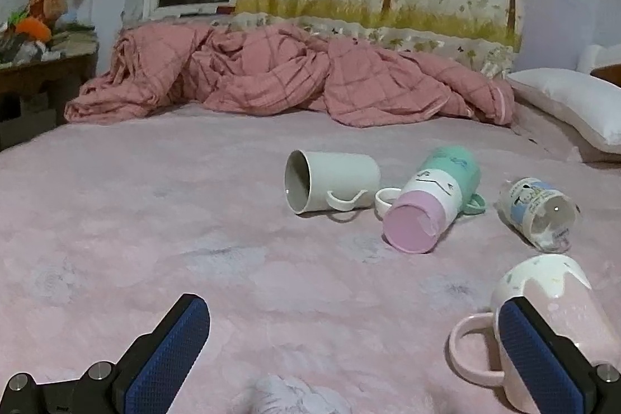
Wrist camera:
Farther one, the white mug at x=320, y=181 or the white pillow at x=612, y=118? It would be the white pillow.
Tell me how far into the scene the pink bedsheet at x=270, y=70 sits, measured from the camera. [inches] Looks like 39.6 inches.
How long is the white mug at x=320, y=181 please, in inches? Approximately 5.0 inches.
